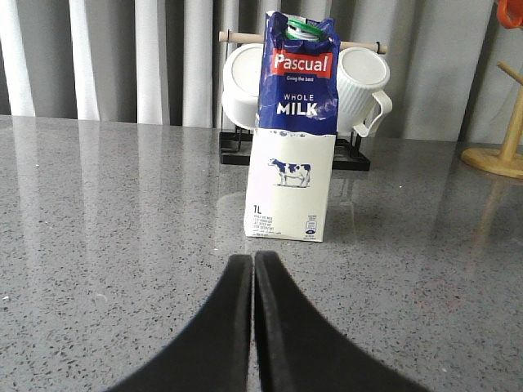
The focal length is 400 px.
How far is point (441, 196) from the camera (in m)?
0.527
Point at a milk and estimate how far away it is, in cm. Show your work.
Position in the image: (291, 139)
Edges: (256, 123), (336, 132)
Size in pixels = √((336 - 256)² + (132 - 123)²) = 81 px
Physical size ≈ 6.9 cm
Depth = focal length · physical size / size in pixels = 400 · 6.9 / 81 = 34.1 cm
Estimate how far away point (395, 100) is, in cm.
81.2
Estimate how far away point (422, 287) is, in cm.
32.6
